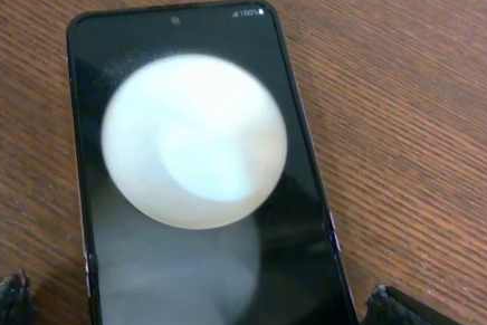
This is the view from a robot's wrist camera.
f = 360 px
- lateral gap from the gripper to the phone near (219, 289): 0.005 m right
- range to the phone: 0.102 m
